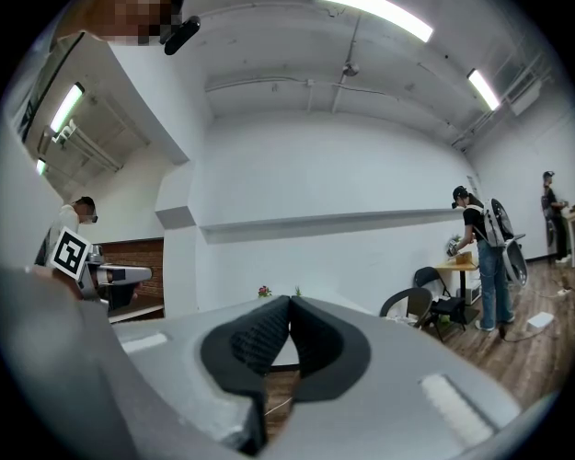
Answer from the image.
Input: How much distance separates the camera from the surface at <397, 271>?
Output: 1.28 m
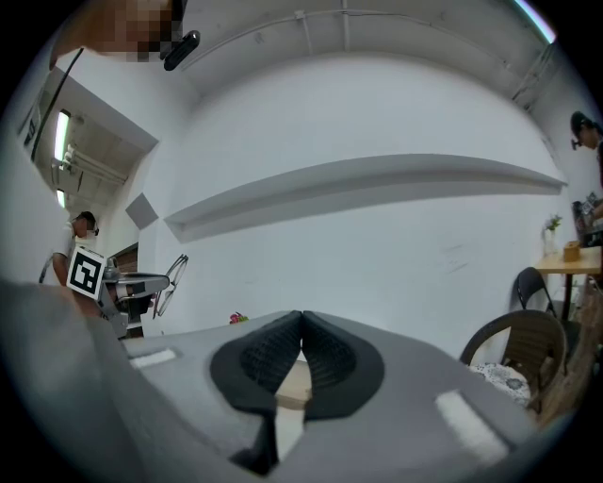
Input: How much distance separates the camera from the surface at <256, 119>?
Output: 0.69 m
